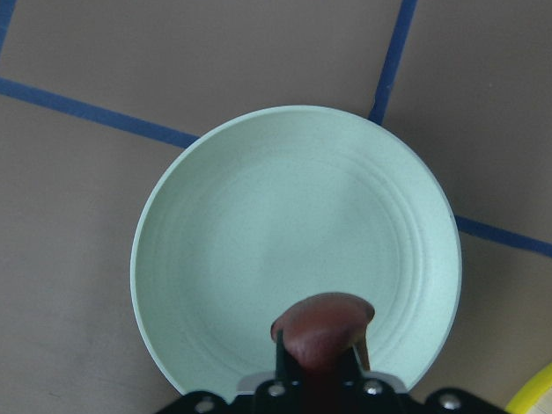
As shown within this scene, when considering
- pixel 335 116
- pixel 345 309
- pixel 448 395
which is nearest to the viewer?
pixel 448 395

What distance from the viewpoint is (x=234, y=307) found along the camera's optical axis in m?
0.26

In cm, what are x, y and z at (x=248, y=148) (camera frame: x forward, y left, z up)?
(25.0, 1.7, 3.6)

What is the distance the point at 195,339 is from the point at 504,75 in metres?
0.27

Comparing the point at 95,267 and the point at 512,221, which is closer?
the point at 95,267

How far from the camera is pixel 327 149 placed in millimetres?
256

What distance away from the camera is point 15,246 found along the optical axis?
251mm

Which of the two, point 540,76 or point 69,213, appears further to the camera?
point 540,76

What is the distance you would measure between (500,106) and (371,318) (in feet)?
0.68

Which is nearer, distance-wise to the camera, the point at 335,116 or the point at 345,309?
the point at 345,309

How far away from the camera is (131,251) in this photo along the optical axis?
0.843 feet

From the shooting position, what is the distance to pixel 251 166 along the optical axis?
256 millimetres

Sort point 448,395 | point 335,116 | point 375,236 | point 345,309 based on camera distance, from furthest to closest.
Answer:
point 375,236 > point 335,116 > point 345,309 > point 448,395

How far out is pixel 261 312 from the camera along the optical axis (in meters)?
0.26

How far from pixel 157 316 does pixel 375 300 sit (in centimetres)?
13.8

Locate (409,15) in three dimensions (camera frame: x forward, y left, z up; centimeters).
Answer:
(26.8, -8.9, 12.7)

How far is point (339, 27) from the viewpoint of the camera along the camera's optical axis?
265 mm

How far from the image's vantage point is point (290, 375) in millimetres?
125

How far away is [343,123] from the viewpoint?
9.54 inches

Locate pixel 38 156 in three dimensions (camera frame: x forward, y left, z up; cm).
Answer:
(25.1, 14.6, 3.1)

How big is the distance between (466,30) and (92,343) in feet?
1.04

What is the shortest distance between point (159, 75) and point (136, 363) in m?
0.18

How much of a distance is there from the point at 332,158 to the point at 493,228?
12.3cm
